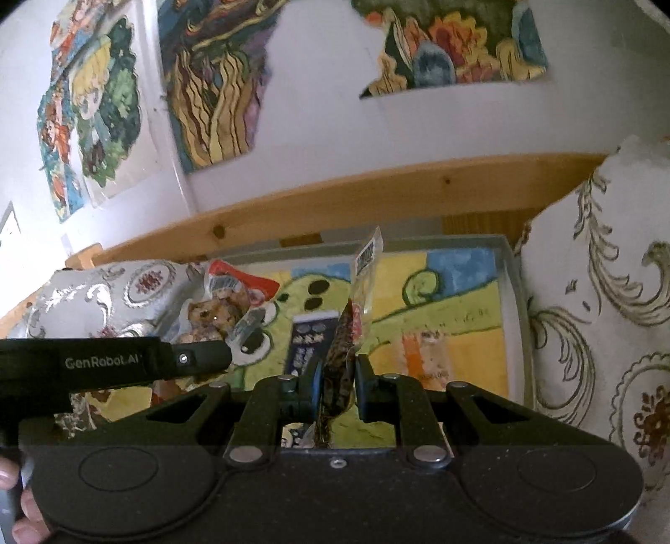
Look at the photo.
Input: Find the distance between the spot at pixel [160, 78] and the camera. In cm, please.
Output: roughly 35.5 cm
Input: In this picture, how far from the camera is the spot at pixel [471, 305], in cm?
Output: roughly 24.7 cm
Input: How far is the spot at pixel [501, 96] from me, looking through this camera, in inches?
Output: roughly 10.9 in
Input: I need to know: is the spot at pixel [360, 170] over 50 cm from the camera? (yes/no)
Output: no
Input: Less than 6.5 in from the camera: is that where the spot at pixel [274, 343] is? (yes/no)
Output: no
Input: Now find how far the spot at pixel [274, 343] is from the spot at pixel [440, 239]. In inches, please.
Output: roughly 7.4 in
